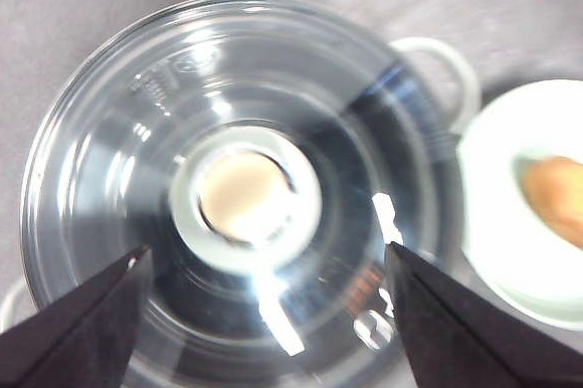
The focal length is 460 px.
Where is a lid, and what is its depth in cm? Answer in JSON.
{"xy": [244, 136], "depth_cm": 21.1}
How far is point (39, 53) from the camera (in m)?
0.41
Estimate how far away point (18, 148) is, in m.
0.39
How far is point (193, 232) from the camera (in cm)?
21.7
